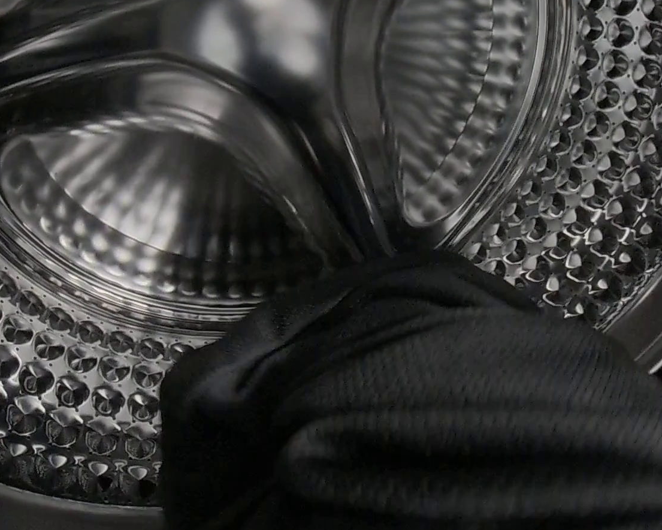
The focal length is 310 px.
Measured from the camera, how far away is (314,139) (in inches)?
8.30

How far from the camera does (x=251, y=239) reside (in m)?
0.253

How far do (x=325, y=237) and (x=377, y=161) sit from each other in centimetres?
7.5

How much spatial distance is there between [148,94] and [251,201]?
0.103 metres

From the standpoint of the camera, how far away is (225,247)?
24.8 centimetres

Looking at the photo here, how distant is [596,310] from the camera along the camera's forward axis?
209mm

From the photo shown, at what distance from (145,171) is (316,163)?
118 mm

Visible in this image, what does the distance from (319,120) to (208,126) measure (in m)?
0.072

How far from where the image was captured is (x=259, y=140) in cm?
20.6

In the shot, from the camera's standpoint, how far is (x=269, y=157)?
0.214m

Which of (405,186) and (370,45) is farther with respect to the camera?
(405,186)

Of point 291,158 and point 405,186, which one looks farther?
point 405,186

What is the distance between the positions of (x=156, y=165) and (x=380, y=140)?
0.156 meters

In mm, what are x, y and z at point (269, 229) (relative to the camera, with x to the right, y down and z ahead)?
(-49, -29, 254)

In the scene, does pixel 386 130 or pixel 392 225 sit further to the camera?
pixel 392 225

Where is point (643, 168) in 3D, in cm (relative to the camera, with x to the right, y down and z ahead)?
(25.3, -9.4, 17.9)

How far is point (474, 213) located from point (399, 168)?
0.326 feet

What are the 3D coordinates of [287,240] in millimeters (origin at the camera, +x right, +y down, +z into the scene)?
(-37, -21, 262)

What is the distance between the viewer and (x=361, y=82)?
0.628ft

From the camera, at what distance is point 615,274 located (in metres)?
0.203

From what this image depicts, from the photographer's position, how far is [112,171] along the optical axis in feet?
0.618
